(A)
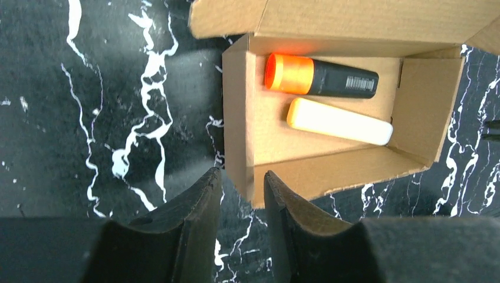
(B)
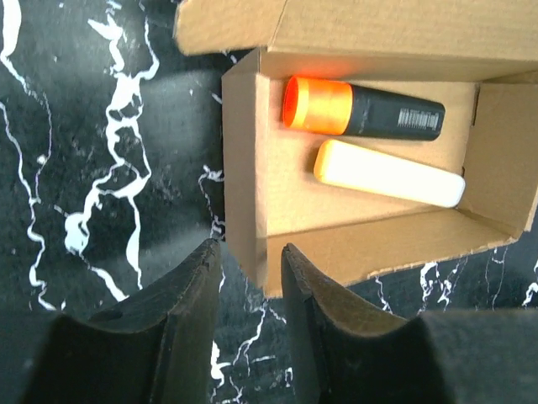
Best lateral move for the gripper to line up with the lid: right.
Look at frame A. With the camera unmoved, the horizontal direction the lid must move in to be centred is left.
